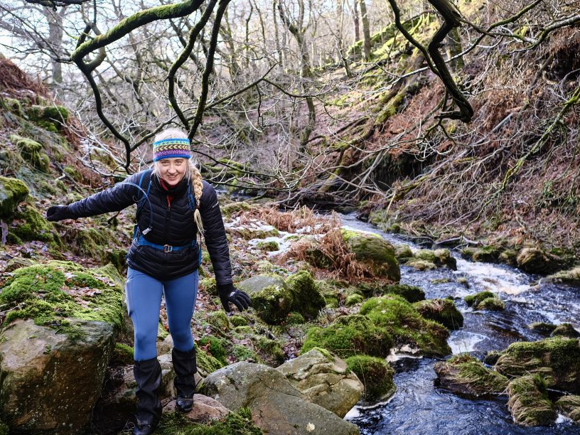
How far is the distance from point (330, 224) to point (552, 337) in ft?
20.5

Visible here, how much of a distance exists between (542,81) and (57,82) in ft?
50.4

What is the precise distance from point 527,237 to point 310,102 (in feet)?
23.9

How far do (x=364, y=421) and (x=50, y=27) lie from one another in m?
10.6

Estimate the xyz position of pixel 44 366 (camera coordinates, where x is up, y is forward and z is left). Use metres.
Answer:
(-0.99, 2.82, 1.63)

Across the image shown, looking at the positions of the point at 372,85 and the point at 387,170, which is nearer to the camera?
the point at 387,170

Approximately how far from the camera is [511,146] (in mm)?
12078

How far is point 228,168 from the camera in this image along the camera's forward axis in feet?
29.3

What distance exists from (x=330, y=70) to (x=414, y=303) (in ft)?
36.9

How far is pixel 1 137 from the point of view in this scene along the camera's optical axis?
8.08 metres

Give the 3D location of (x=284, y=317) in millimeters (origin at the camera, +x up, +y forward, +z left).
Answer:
(-1562, 6839, 89)

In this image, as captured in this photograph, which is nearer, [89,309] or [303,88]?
[89,309]

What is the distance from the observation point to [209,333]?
18.2 ft

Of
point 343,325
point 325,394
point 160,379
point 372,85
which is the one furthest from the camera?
point 372,85

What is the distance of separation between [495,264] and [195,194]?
959 centimetres

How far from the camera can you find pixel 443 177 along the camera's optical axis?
39.4ft

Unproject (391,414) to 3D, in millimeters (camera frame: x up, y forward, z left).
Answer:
(-2302, 5185, -1188)

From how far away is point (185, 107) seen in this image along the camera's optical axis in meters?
8.68

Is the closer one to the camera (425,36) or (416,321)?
(416,321)

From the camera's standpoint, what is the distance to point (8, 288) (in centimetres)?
338

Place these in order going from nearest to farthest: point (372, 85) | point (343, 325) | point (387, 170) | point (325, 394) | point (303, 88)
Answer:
point (325, 394), point (343, 325), point (303, 88), point (387, 170), point (372, 85)

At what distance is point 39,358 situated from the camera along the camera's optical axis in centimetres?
282

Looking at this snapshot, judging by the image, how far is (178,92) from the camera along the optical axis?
10230 millimetres
